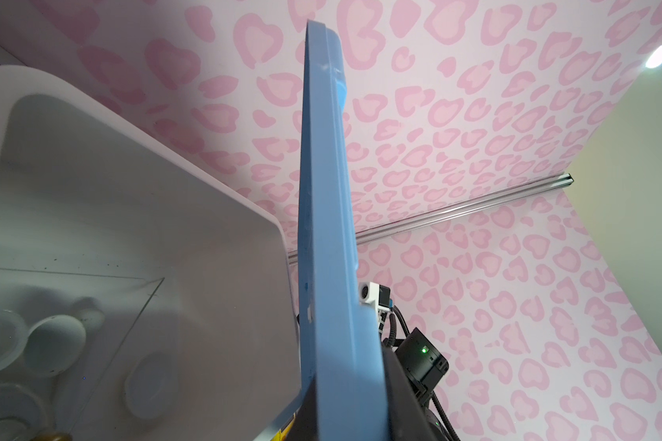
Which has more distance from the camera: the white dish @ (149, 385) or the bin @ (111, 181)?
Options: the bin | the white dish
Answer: the white dish
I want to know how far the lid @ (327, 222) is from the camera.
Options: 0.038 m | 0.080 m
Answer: 0.080 m
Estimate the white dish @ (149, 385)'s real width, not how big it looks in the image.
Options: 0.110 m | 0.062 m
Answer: 0.062 m
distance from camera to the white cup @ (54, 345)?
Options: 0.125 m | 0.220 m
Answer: 0.220 m
